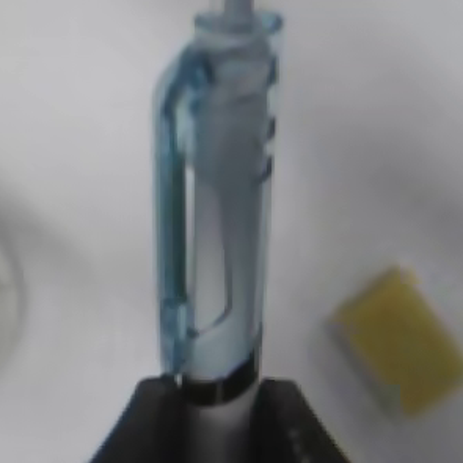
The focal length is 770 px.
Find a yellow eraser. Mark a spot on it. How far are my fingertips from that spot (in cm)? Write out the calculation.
Where the fingertips would meet: at (214, 435), depth: about 12.0 cm
Yellow eraser: at (393, 333), depth: about 21.3 cm
Ahead = object depth - fingertip depth = 21.3 - 12.0 = 9.3 cm
Right of the fingertips: about 5.1 cm
Down from the fingertips: about -0.4 cm
Total distance = sqrt(ahead^2 + right^2 + down^2) = sqrt(9.3^2 + 5.1^2 + (-0.4)^2) = 10.6 cm
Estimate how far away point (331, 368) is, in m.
0.226
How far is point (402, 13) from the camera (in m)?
0.210
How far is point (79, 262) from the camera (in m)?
0.231
